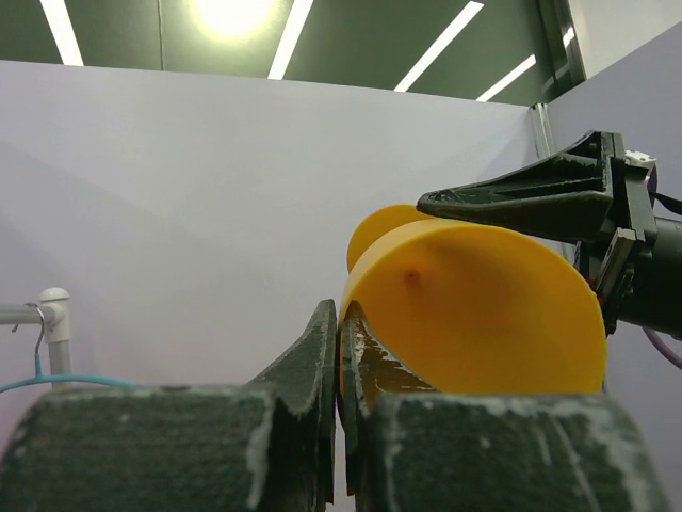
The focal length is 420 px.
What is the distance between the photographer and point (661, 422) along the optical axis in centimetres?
78.6

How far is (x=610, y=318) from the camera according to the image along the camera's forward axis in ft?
0.600

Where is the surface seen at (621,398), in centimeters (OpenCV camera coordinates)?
(56.8, 29.6, 85.1)

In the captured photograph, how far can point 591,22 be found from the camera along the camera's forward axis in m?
1.294

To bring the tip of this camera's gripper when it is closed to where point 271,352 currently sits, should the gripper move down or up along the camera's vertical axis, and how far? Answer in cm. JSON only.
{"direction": "down", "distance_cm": 13.4}

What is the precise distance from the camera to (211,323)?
2.076ft

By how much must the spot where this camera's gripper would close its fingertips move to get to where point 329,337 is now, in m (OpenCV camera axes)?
(-0.002, 0.002, -0.043)

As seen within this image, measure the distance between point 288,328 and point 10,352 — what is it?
37.1 cm

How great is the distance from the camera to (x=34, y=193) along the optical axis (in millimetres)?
586

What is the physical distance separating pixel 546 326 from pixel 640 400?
2.900 ft

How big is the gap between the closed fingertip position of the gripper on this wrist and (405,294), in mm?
45

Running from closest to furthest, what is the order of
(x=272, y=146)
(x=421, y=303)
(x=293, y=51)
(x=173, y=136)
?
(x=421, y=303) < (x=173, y=136) < (x=272, y=146) < (x=293, y=51)

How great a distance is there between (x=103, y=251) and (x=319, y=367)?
0.624m

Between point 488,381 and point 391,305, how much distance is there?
4.9 cm

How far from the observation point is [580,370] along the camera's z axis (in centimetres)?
12.6

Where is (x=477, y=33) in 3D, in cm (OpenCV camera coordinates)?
(39.7, -67.5, 125.5)

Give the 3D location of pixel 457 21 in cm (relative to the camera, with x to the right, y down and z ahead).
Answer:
(33.0, -70.0, 123.6)

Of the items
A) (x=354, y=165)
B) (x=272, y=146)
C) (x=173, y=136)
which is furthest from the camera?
(x=354, y=165)

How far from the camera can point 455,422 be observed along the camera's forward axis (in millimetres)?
32

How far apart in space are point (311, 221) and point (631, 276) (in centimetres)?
58.3

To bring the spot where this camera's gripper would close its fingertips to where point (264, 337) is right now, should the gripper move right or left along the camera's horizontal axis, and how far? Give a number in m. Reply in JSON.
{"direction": "left", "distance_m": 0.128}

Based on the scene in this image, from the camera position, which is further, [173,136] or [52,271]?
[173,136]

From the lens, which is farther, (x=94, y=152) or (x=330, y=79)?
(x=330, y=79)

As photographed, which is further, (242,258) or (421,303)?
(242,258)

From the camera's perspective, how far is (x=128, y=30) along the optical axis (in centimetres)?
84.9

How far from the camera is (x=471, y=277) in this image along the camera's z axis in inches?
6.70

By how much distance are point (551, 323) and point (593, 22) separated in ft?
5.062
